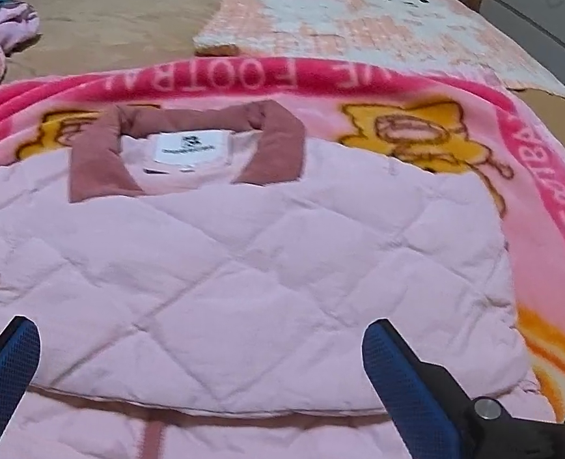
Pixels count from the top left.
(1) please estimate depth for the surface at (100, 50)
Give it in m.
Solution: It's about 0.677 m away.
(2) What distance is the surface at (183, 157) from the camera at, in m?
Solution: Around 0.381 m.
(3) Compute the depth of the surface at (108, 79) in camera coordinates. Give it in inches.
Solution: The surface at (108, 79) sits about 19.0 in away.
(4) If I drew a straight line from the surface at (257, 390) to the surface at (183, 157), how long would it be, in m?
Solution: 0.257 m
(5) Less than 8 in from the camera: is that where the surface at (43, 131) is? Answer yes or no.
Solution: No
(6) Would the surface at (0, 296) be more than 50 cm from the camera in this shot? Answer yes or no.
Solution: No
